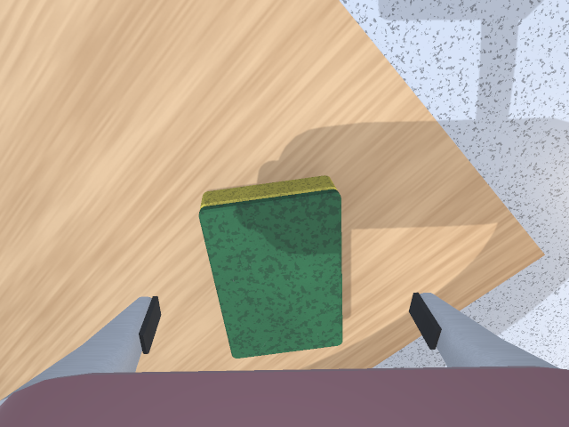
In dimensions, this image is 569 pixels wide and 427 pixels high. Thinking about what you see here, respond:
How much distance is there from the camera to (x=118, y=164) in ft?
0.597

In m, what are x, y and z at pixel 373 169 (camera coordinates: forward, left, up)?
(0.202, -0.049, 0.025)

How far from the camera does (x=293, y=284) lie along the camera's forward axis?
20.3 centimetres

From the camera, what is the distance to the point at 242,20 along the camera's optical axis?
0.158 metres

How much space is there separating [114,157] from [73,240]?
0.062 meters

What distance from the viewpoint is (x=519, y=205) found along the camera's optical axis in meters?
0.227

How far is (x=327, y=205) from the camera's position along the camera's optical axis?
18.1 cm

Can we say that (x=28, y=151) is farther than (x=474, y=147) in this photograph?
No

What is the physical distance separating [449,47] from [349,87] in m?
0.050

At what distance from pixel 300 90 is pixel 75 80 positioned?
0.357 feet

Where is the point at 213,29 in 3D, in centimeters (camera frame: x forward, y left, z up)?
(15.8, 3.3, 8.4)

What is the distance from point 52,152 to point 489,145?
23.6 centimetres

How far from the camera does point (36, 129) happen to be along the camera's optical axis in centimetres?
16.8

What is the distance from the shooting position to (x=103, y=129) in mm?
172

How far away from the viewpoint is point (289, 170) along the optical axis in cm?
19.6

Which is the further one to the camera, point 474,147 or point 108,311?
point 108,311
